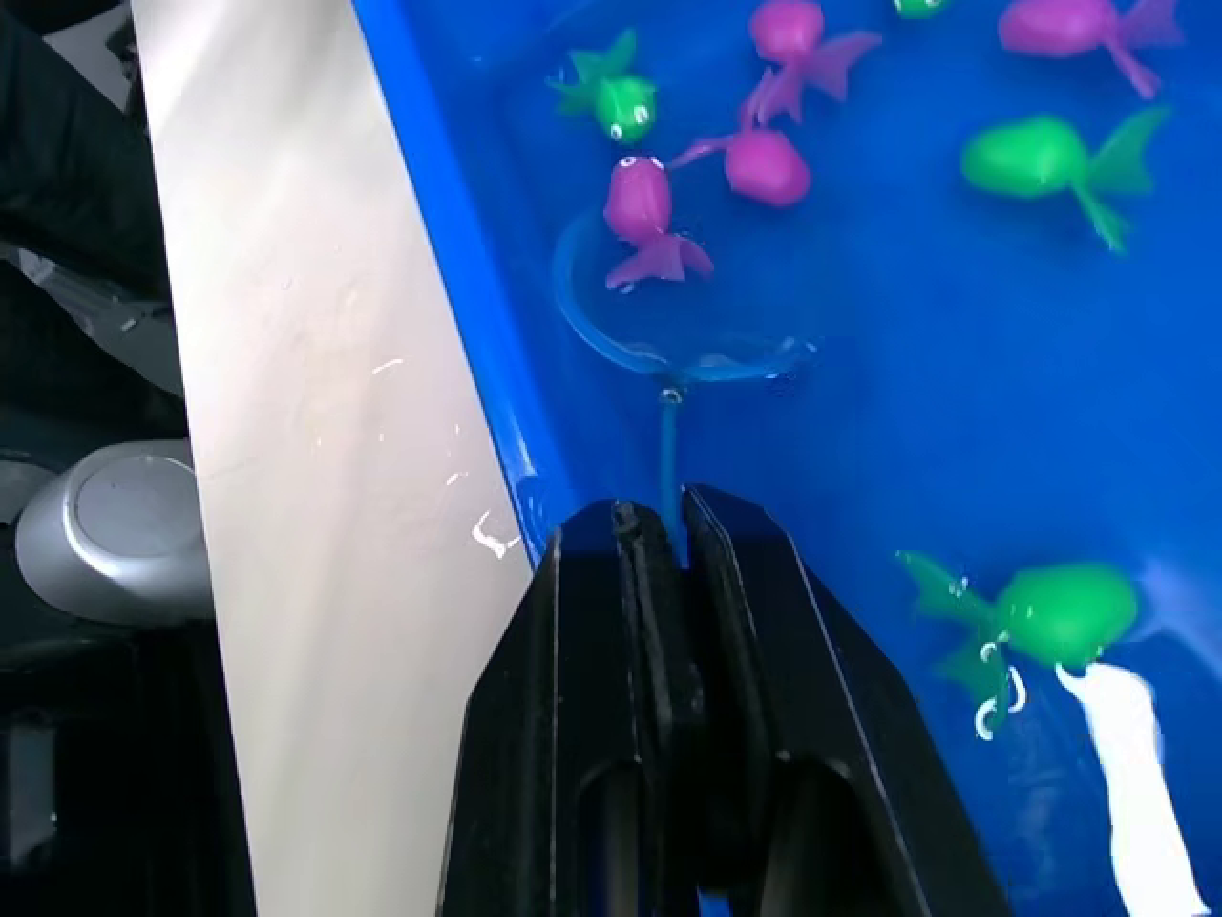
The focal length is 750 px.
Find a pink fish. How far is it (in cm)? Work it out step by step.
Location: (646, 209)
Endpoints: (645, 157), (660, 278)
Apparent size = √((660 − 645)² + (278 − 157)²) = 122 px
Real size ≈ 3.1 cm
Distance from the camera = focal length × real size ÷ apparent size = 750 × 3.1 ÷ 122 = 19.1 cm
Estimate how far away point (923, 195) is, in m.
0.174
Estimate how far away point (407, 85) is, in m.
0.166
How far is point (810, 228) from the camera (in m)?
0.182
